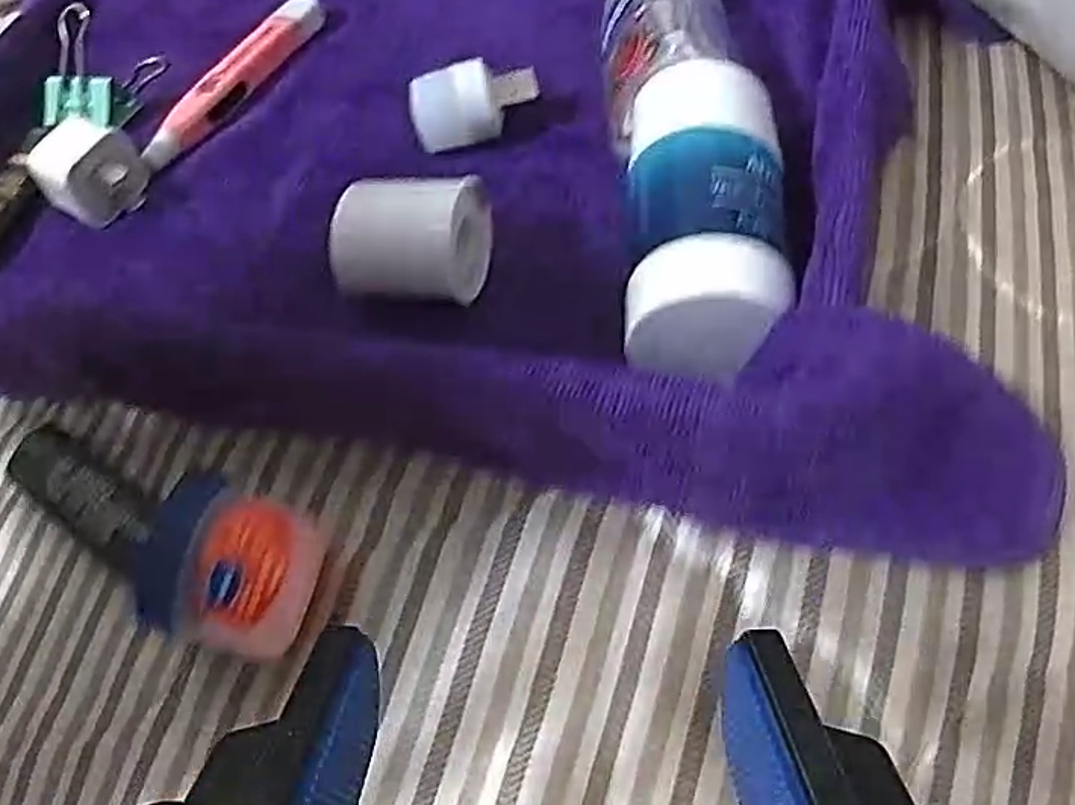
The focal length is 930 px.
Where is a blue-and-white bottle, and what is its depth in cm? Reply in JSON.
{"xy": [700, 174], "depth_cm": 19.0}
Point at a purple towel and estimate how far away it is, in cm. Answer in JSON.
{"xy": [382, 356], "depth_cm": 18.0}
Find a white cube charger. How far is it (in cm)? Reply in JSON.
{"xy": [87, 174], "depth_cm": 26.1}
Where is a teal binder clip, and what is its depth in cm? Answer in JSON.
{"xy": [79, 94], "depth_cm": 29.5}
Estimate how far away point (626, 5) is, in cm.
23.8
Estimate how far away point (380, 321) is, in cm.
23.0
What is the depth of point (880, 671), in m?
0.165
